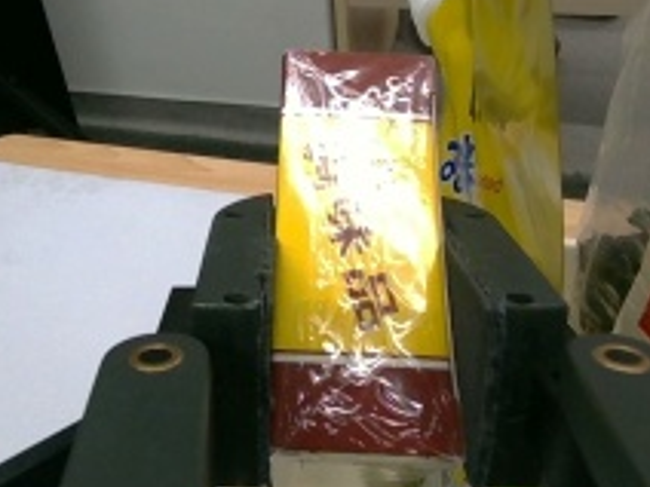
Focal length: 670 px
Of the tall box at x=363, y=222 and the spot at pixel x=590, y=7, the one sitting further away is the spot at pixel x=590, y=7.
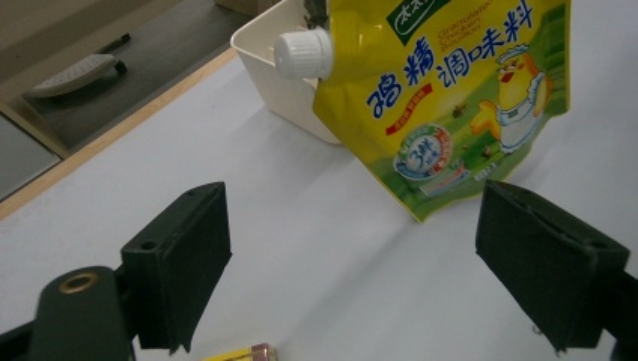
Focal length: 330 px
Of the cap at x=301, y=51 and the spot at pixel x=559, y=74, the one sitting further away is the spot at pixel x=559, y=74.
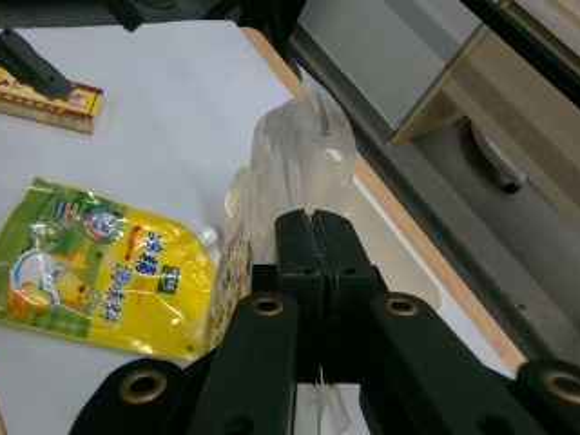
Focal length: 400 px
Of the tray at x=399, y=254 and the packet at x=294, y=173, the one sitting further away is the tray.
